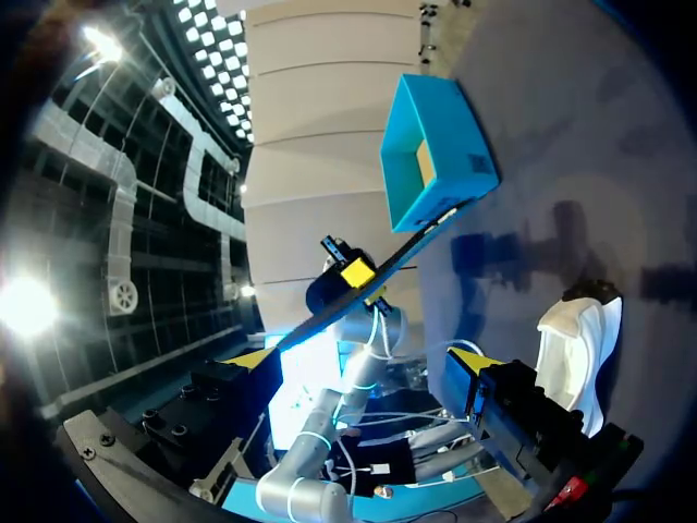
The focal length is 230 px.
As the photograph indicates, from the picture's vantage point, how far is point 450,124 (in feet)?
1.19

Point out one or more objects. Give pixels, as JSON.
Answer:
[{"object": "sneaker", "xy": [577, 349]}]

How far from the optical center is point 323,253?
1867mm

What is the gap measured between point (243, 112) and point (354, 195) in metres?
4.94

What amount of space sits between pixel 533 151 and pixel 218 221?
6.61m

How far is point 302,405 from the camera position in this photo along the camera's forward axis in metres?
1.56

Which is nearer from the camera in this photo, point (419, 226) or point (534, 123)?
point (534, 123)

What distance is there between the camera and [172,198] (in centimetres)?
348.5

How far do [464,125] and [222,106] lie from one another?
624.1cm

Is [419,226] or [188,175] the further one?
[188,175]

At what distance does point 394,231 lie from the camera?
2.250 ft

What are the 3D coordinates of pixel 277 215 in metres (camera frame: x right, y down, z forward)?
(-0.717, -0.434, 1.762)

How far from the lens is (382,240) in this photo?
6.204 feet

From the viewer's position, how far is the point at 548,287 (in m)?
0.28

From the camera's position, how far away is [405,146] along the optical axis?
0.69 metres

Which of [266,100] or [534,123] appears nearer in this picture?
[534,123]

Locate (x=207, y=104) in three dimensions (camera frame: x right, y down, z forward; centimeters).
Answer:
(-381.5, -398.7, 349.4)

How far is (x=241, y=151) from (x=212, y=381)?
6963mm
